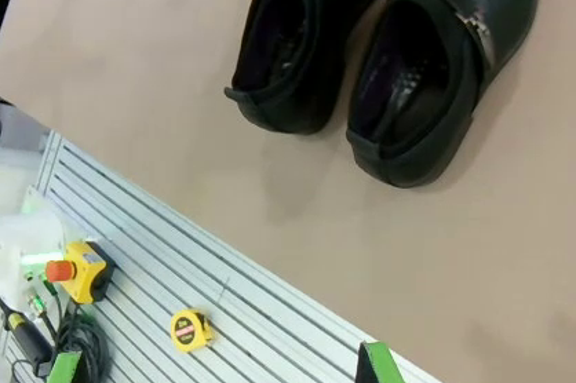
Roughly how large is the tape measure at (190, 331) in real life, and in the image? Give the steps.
Actual span ≈ 5.8 cm
Endpoints: (182, 310), (197, 349)
Span in pixels = √((197 - 182)² + (349 - 310)²) = 42 px
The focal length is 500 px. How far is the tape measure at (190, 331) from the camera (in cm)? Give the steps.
Depth = focal length · actual span / span in pixels = 500 · 5.8 / 42 = 69.0 cm
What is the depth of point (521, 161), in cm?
32.2
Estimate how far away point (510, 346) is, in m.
0.322
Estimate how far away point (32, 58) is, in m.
0.768
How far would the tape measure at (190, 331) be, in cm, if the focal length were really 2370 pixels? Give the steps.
Depth = focal length · actual span / span in pixels = 2370 · 5.8 / 42 = 327.3 cm
